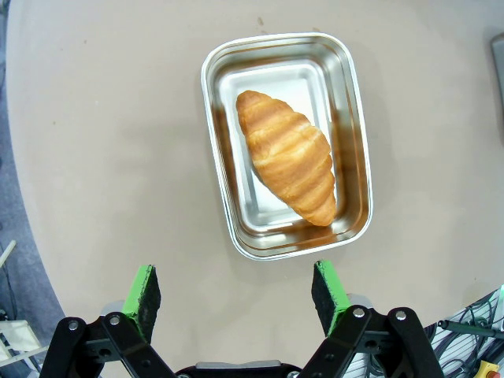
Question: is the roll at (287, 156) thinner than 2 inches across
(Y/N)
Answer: N

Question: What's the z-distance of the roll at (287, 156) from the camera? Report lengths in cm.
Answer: About 24.9 centimetres

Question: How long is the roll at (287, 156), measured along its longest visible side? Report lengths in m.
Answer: About 0.136 metres

